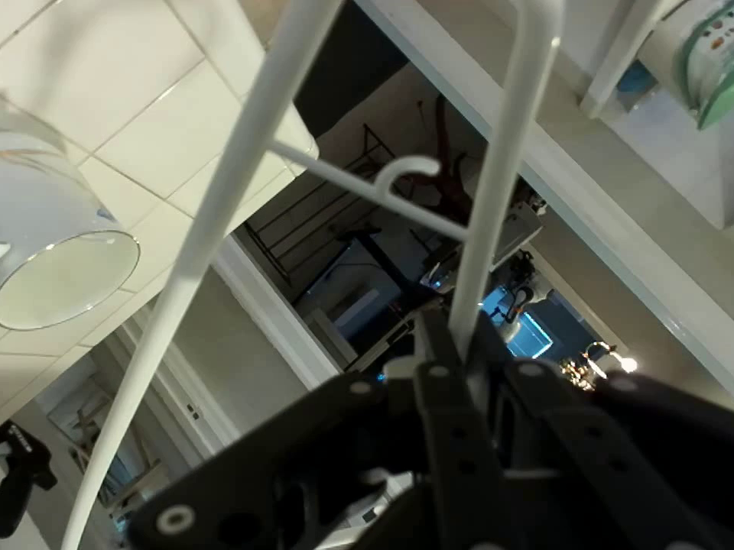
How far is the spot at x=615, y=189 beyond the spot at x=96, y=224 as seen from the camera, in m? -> About 1.33 m.
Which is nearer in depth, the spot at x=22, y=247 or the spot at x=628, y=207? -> The nearer one is the spot at x=22, y=247.
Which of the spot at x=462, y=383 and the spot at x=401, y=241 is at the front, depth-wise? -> The spot at x=462, y=383 is closer to the camera.
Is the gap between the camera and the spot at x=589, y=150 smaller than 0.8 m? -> No
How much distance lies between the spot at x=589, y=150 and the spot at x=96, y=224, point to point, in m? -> 1.61 m
